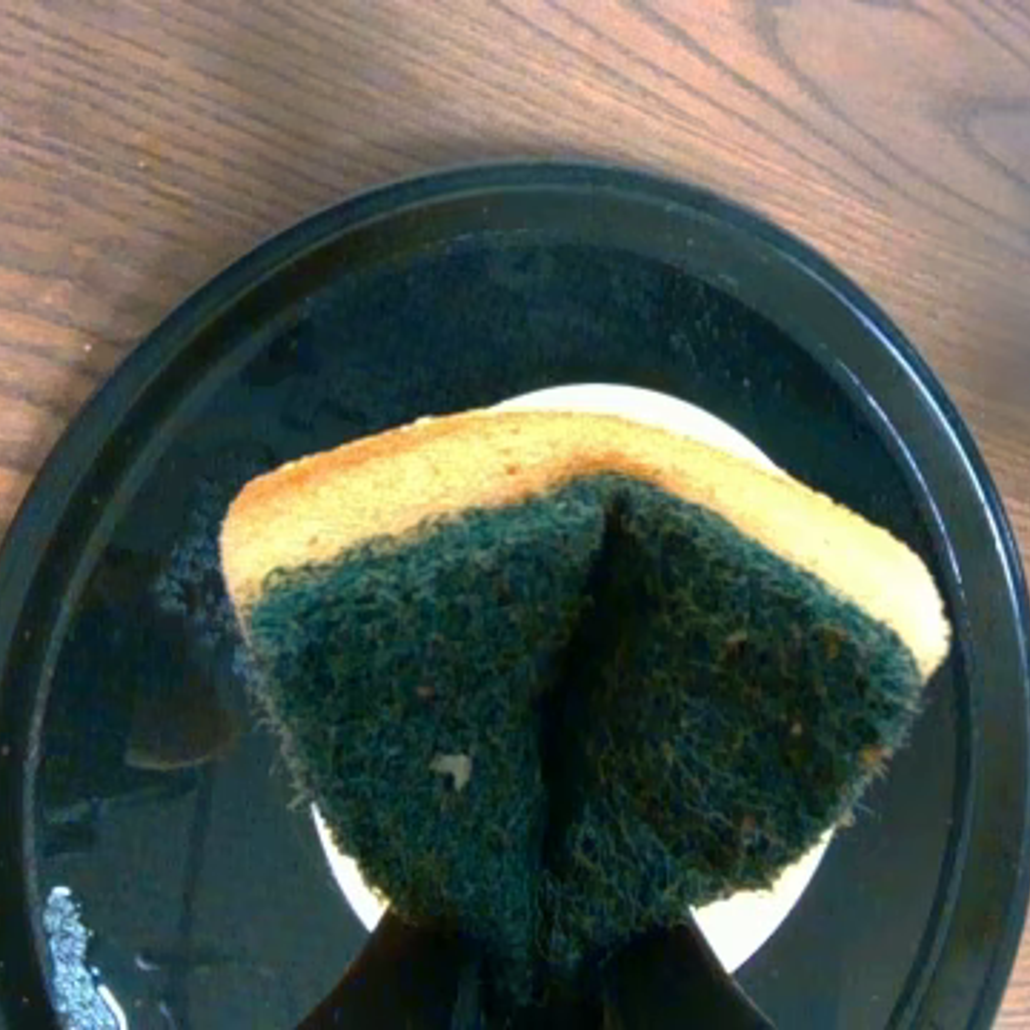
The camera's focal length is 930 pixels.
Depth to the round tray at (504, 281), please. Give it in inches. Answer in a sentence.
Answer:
The depth of the round tray at (504, 281) is 11.3 inches.
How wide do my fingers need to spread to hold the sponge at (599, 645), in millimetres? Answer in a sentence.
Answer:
To fit around the sponge at (599, 645), the fingers should spread 47 millimetres.
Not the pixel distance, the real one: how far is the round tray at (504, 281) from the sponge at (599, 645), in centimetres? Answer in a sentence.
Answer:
distance from the round tray at (504, 281) to the sponge at (599, 645) is roughly 23.0 centimetres
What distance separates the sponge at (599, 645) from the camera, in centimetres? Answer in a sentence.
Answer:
The camera sees the sponge at (599, 645) at a depth of 7.3 centimetres.
